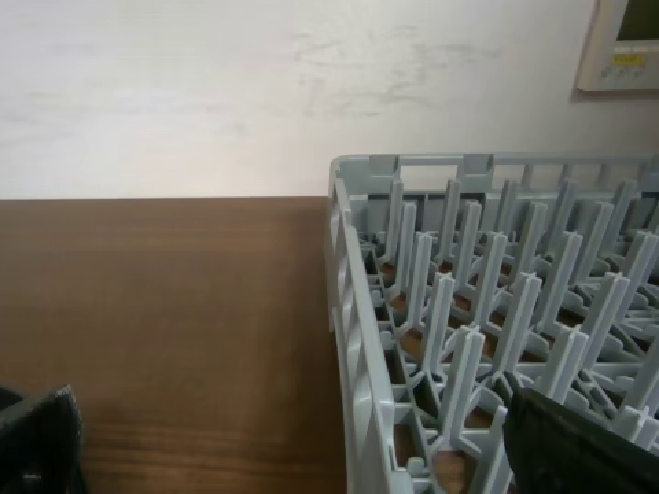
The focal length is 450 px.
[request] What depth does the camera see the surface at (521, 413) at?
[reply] about 9.3 cm
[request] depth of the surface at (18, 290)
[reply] about 41.5 cm
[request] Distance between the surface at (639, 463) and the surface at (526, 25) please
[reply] about 58.8 cm
